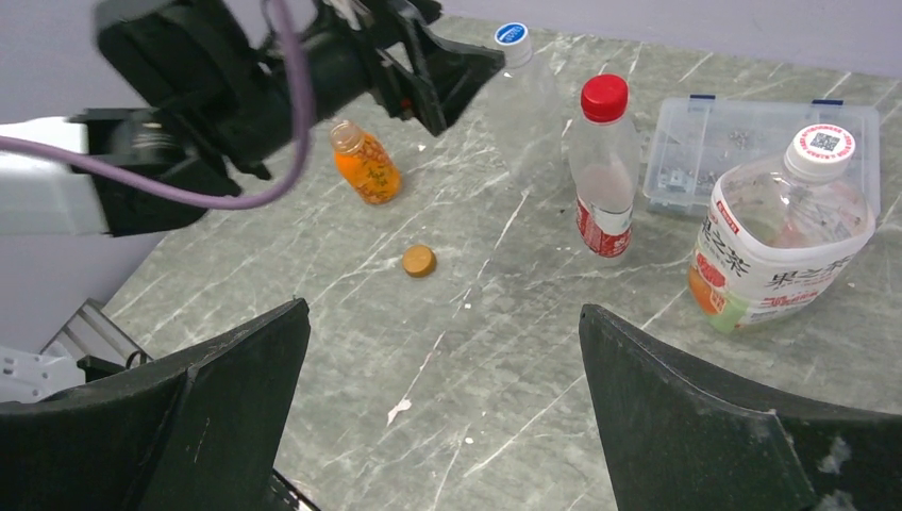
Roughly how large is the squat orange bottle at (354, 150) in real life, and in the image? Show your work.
True size ~ 12.0 cm
Edges: (335, 124), (391, 199)
Apparent size = sqrt((391 - 335)**2 + (199 - 124)**2) = 94 px
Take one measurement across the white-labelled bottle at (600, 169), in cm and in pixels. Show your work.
True size ~ 5.6 cm
Edges: (570, 169), (638, 169)
Apparent size = 638 - 570 = 68 px
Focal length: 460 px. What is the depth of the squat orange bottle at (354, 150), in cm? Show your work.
Depth = focal length * true size / apparent size = 460 * 12.0 / 94 = 58.7 cm
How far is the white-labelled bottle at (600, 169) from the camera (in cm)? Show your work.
Depth = focal length * true size / apparent size = 460 * 5.6 / 68 = 37.9 cm
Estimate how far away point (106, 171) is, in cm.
26.9
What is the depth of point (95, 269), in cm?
69.2
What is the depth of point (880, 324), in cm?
40.5
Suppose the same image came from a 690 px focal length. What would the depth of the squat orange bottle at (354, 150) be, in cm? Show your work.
Depth = focal length * true size / apparent size = 690 * 12.0 / 94 = 88.1 cm
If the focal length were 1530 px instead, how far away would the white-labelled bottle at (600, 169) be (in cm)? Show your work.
Depth = focal length * true size / apparent size = 1530 * 5.6 / 68 = 126.0 cm
